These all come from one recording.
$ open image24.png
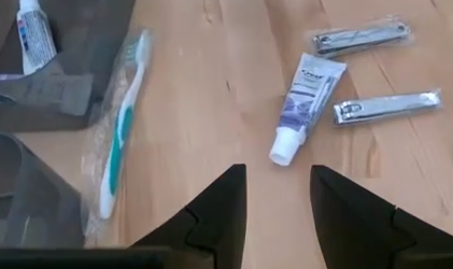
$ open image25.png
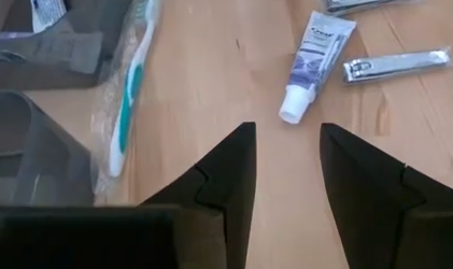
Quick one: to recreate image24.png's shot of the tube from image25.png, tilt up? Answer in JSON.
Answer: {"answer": "yes"}
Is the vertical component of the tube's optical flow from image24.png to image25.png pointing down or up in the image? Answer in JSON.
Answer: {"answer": "up"}
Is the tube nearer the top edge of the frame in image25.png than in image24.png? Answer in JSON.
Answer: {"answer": "yes"}
